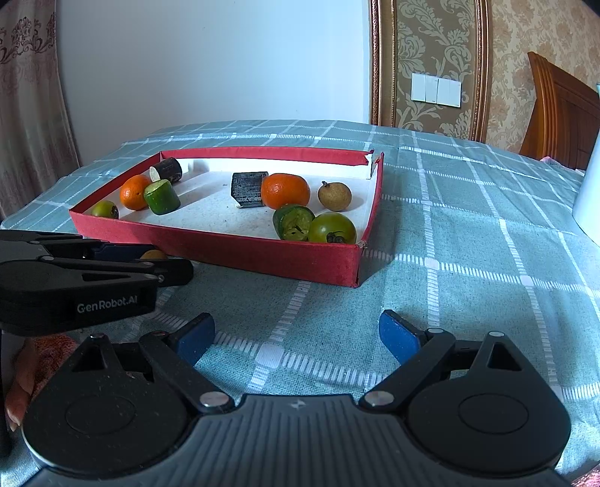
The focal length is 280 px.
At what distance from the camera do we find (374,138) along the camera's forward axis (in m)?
0.488

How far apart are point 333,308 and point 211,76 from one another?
3.063 ft

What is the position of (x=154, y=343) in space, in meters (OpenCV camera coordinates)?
(-0.047, 0.030, 0.080)

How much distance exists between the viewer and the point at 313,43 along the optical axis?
0.711 meters

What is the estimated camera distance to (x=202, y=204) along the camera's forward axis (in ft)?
0.948

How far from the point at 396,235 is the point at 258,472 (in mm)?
222

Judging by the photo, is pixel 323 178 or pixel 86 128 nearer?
pixel 323 178

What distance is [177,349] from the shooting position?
0.091 m

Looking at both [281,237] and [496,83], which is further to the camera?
[496,83]

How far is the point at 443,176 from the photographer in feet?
1.126

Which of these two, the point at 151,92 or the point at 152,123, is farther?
the point at 152,123

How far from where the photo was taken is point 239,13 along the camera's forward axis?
2.136 ft

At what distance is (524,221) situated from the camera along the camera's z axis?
0.247 metres

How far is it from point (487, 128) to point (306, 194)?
3.089 ft

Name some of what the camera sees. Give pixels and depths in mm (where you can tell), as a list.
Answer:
- tray [224, 247]: 189 mm
- brown longan [334, 195]: 250 mm
- fruit [152, 255]

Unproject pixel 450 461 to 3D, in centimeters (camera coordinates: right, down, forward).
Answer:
(2.7, 3.8, 3.4)

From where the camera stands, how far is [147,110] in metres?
0.857

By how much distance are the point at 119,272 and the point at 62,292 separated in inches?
1.46
